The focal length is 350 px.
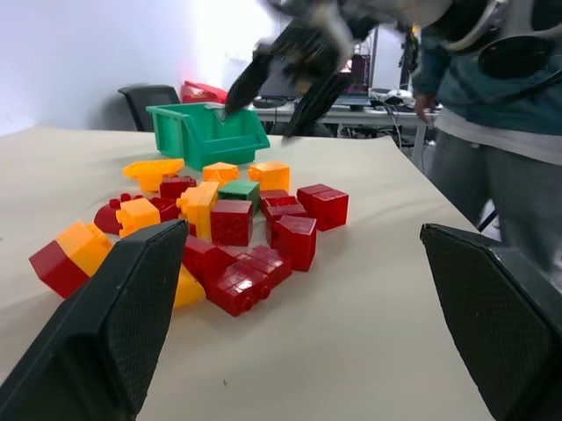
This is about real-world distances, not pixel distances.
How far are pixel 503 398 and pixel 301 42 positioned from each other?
286mm

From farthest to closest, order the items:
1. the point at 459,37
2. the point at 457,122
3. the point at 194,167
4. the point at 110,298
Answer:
the point at 457,122
the point at 194,167
the point at 459,37
the point at 110,298

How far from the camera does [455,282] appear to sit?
0.084 meters

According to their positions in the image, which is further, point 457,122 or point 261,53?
point 457,122

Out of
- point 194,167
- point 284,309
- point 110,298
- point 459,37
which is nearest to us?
point 110,298

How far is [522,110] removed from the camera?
809 millimetres

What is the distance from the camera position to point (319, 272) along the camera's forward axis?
27.9 cm

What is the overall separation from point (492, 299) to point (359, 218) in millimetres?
324

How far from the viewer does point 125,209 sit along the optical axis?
0.247m

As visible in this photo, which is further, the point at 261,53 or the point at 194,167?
the point at 194,167

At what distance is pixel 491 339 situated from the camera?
0.071 metres

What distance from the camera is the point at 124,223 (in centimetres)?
24.5

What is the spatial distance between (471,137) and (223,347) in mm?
894

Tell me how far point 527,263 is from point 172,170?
1.397ft

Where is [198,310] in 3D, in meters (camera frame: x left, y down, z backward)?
(0.055, 0.066, -0.229)

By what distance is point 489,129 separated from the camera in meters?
0.858

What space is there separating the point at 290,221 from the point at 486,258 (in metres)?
0.222

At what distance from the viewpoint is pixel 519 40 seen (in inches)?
12.12

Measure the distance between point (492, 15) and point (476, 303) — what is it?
0.338 m

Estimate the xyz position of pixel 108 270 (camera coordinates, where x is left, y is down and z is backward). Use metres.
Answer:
(0.034, 0.011, -0.067)

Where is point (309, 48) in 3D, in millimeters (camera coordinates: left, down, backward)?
(-24, -136, -286)

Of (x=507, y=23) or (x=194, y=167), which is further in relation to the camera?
(x=194, y=167)

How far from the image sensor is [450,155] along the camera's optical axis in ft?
2.994
